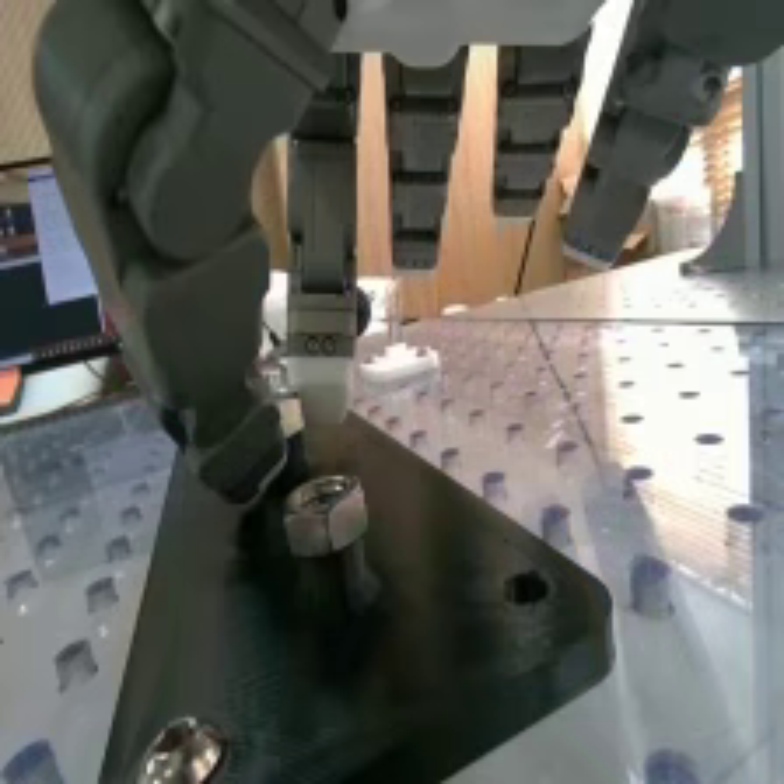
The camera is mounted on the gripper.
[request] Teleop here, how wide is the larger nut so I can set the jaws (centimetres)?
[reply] 1.3 cm.
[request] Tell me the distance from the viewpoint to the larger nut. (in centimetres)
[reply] 7.2 cm.
